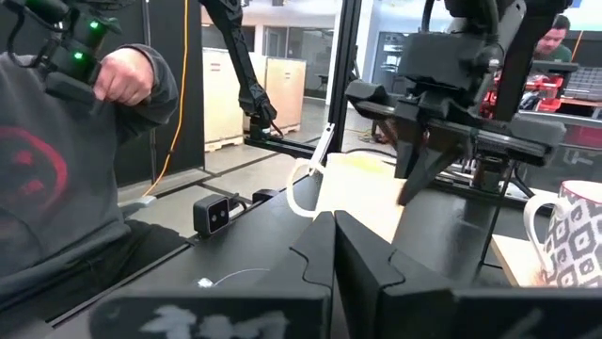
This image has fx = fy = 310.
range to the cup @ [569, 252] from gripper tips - 31.2 cm.
